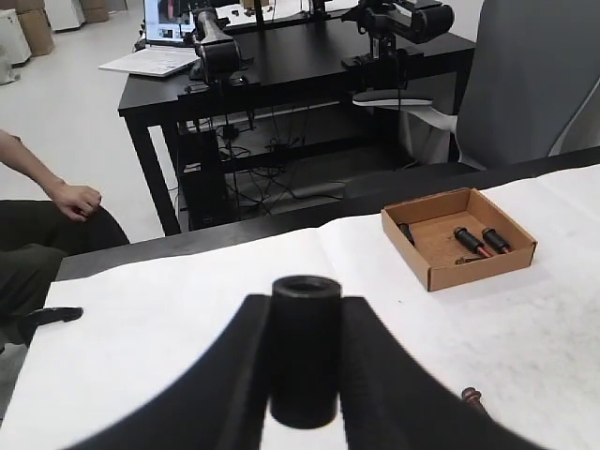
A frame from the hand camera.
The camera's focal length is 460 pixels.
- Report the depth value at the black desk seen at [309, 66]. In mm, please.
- 1550 millimetres
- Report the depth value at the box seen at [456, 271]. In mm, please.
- 596 millimetres
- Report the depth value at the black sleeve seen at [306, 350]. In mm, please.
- 107 millimetres
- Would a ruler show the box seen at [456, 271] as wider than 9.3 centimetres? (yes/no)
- Yes
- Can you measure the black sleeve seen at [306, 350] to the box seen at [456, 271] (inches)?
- 20.9 inches
